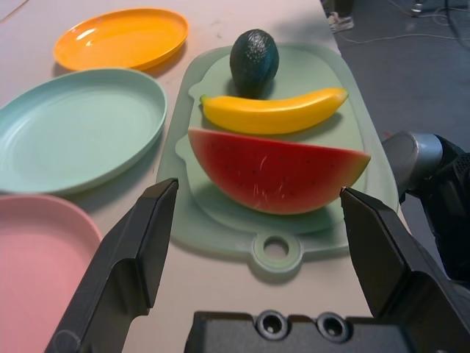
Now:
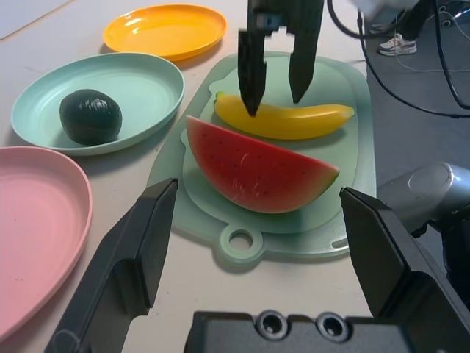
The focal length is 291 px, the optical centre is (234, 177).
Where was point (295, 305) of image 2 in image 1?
[352, 303]
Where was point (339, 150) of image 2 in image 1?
[341, 134]
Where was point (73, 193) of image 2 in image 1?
[75, 237]
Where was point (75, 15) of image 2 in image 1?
[12, 37]
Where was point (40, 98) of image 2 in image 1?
[2, 137]
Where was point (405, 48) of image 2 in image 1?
[343, 25]
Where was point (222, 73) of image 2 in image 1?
[198, 75]
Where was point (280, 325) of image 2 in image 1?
on the gripper
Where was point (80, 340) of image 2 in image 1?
on the gripper
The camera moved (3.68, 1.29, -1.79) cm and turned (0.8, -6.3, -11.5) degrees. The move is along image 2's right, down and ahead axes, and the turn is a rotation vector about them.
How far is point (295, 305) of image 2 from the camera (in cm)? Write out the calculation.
In image 1: (352, 303)
Lens distortion: small
Corrected for the turn = (352, 303) rotated by (-0.8, 6.3, 11.5) degrees = (362, 340)
Shift in x = 362 - 295 = 67 px
Pixels from centre = 362 - 234 = 128 px
Depth = (focal length * move right - pixels from centre * move ahead) / shift = (291 * 3.68 - 128 * (-1.79)) / 67 = (1070.88 - (-229.12)) / 67 = 1300 / 67 = 19.4 cm
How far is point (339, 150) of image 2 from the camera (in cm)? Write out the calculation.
In image 1: (341, 134)
Lens distortion: small
Corrected for the turn = (341, 134) rotated by (-0.8, 6.3, 11.5) degrees = (385, 163)
Shift in x = 385 - 339 = 46 px
Pixels from centre = 385 - 234 = 151 px
Depth = (focal length * move right - pixels from centre * move ahead) / shift = (291 * 3.68 - 151 * (-1.79)) / 46 = (1070.88 - (-270.29)) / 46 = 1341.17 / 46 = 29.2 cm
